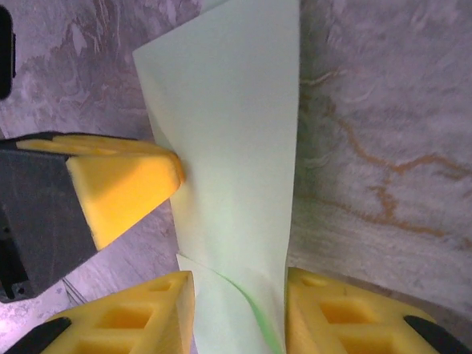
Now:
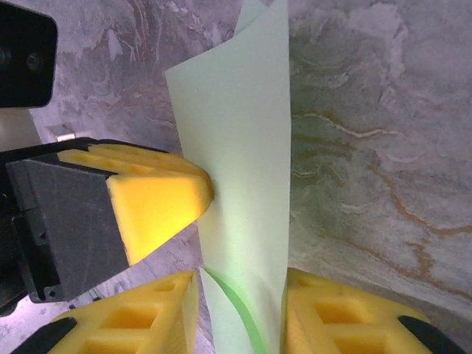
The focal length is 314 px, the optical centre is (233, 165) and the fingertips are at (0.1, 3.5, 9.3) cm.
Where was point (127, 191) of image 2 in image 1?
[88, 171]
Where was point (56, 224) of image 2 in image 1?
[18, 215]
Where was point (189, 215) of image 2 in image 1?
[158, 196]
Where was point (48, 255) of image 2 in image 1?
[13, 249]
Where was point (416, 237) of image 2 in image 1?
[377, 179]
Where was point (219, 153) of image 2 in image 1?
[190, 131]
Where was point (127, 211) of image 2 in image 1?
[90, 192]
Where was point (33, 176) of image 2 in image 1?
out of view
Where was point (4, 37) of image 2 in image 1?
out of view
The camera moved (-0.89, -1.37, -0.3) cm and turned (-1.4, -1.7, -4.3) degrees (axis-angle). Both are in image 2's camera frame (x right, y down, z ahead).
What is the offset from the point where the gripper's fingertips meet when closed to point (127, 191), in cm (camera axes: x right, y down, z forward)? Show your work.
Match in image 1: (88, 171)
Lens distortion: small
Corrected for the turn = (88, 171) rotated by (1.4, 1.7, 4.3) degrees = (99, 153)
Parallax in y = 153 - 191 = -38 px
Pixels from centre = 153 - 165 = -12 px
Depth = (focal length * move down - pixels from centre * move ahead) / parallax = (314 * (-1.37) - (-12) * (-0.3)) / (-38) = (-430.18 - 3.6) / (-38) = -433.78 / (-38) = 11.4 cm
Right of the camera = (x - centre x) * depth / focal length = (127 - 233) * 11.4 / 314 = -3.8 cm
Down from the camera = (y - centre y) * depth / focal length = (191 - 165) * 11.4 / 314 = 0.9 cm
Offset = (right, down, depth) - fingertips = (-3.8, 0.9, 11.4) - (0.1, 3.5, 9.3) = (-3.9, -2.6, 2.1) cm
Between the fingers? no
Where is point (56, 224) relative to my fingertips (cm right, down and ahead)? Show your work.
Match in image 1: (18, 215)
Lens distortion: small
Corrected for the turn = (18, 215) rotated by (1.4, 1.7, 4.3) degrees = (29, 191)
Parallax in y = 191 - 224 = -33 px
Pixels from centre = 191 - 165 = 26 px
Depth = (focal length * move down - pixels from centre * move ahead) / parallax = (314 * (-1.37) - 26 * (-0.3)) / (-33) = (-430.18 - (-7.8)) / (-33) = -422.38 / (-33) = 12.8 cm
Right of the camera = (x - centre x) * depth / focal length = (56 - 233) * 12.8 / 314 = -7.2 cm
Down from the camera = (y - centre y) * depth / focal length = (224 - 165) * 12.8 / 314 = 2.4 cm
Offset = (right, down, depth) - fingertips = (-7.2, 2.4, 12.8) - (0.1, 3.5, 9.3) = (-7.3, -1.1, 3.5) cm
Between the fingers? no
